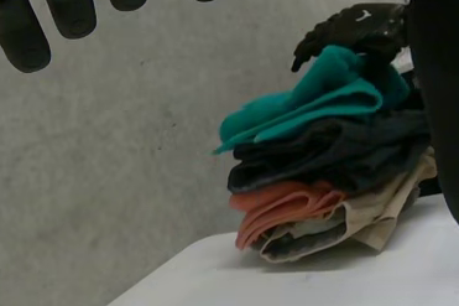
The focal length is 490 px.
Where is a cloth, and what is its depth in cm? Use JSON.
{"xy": [354, 154], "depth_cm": 59.9}
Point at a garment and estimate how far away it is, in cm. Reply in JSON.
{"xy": [282, 203], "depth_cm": 64.6}
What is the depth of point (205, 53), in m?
1.193
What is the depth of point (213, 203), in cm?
110.4
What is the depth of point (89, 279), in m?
0.824
